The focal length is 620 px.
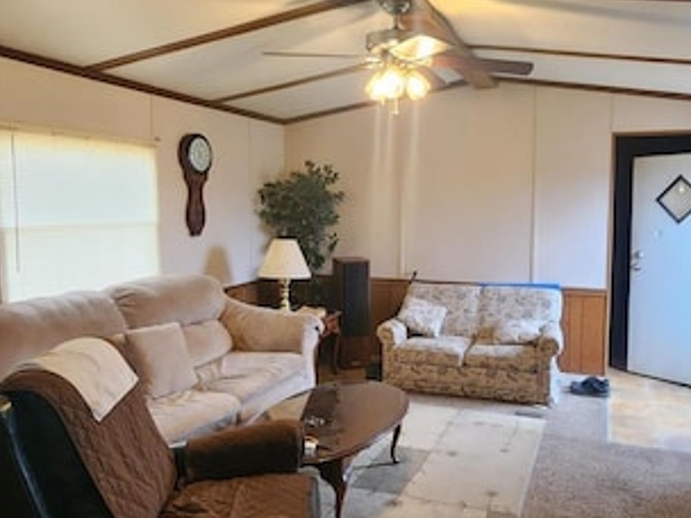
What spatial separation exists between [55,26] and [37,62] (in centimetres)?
54

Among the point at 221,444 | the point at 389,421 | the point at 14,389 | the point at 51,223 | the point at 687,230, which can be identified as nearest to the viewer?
the point at 14,389

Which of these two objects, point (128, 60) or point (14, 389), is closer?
point (14, 389)

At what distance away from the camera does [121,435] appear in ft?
6.59

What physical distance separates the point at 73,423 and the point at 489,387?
337cm

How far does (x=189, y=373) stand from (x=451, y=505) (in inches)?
64.8

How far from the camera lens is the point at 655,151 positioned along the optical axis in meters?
5.37

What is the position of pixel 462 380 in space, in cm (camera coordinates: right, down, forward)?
(90, 92, 461)

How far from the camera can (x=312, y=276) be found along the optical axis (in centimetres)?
563

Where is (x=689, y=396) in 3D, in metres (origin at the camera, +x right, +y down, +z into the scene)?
(2.70, 1.08, 4.64)

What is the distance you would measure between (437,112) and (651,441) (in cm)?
322

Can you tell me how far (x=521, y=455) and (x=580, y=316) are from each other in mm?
1963

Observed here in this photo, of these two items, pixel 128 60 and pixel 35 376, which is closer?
pixel 35 376

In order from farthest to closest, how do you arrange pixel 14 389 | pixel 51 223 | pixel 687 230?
pixel 687 230, pixel 51 223, pixel 14 389

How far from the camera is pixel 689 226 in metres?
4.85

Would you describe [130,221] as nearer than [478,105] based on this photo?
Yes

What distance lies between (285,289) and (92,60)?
7.15 ft

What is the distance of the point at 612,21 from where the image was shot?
9.98 ft

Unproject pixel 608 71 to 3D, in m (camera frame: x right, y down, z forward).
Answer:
(1.87, -1.33, 4.25)

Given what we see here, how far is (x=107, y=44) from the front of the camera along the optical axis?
336 centimetres

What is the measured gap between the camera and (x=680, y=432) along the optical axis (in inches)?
152

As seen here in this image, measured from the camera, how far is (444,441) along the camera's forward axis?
12.4ft

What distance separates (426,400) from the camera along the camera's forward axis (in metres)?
4.58
